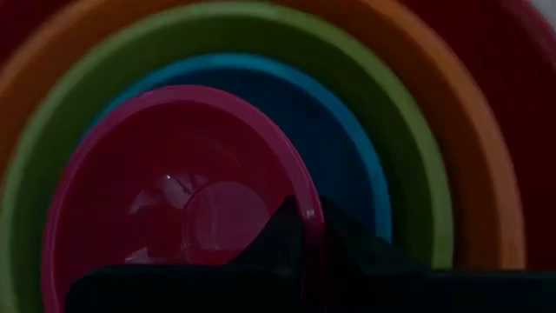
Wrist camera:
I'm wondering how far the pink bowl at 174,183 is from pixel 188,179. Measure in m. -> Around 0.007 metres.
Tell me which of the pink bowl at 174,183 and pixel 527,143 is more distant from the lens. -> The pink bowl at 174,183.
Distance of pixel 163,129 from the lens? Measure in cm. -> Around 11.7 centimetres.
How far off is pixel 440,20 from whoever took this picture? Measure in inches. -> Around 4.2 inches.
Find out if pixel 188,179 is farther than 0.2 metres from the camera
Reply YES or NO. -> NO.
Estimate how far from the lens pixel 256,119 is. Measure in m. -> Around 0.094 metres.
